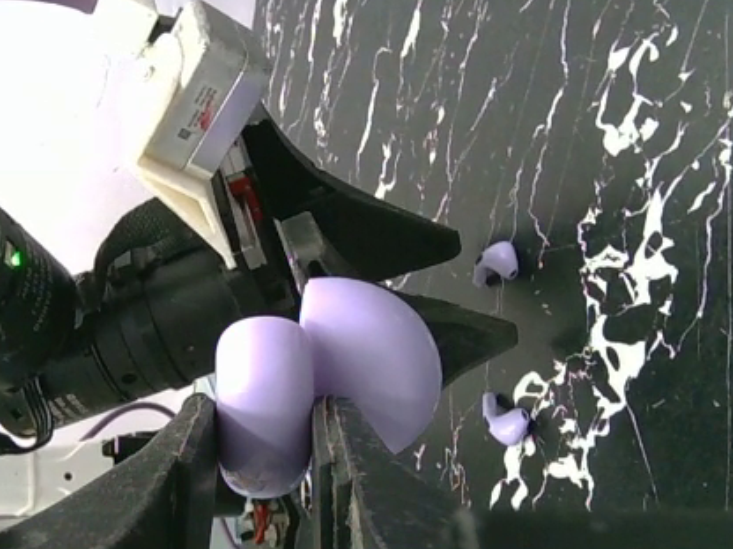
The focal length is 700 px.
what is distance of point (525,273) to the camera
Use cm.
30.9 centimeters.
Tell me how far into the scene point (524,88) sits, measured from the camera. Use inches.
12.7 inches.
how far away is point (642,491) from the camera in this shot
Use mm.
242 millimeters.
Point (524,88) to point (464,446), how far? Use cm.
16.8 centimeters.
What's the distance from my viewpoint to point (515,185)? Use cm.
32.2 centimeters.
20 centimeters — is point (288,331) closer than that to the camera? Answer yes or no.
Yes.
